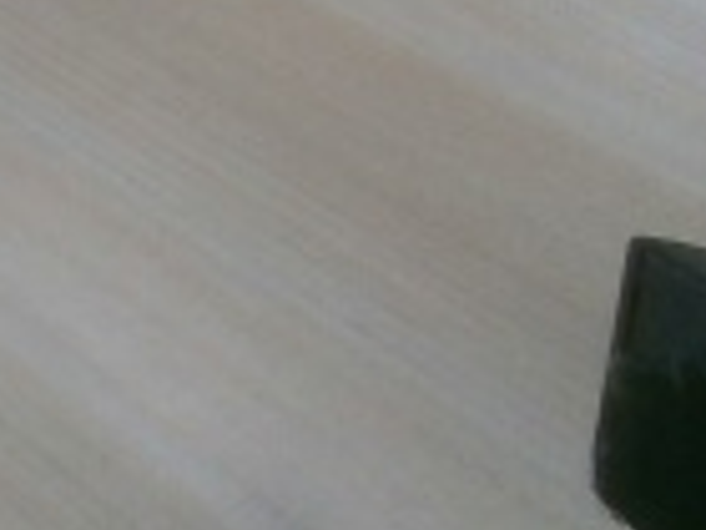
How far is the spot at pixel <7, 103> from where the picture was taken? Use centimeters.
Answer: Estimated at 17.4 cm.
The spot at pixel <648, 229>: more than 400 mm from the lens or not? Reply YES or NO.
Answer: NO.
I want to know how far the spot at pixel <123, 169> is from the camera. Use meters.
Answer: Looks like 0.170 m.
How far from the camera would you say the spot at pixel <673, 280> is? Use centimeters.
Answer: Looks like 9.4 cm.
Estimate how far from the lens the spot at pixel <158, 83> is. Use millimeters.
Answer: 180 mm from the camera.
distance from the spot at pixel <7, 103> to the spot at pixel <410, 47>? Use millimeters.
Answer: Roughly 68 mm.
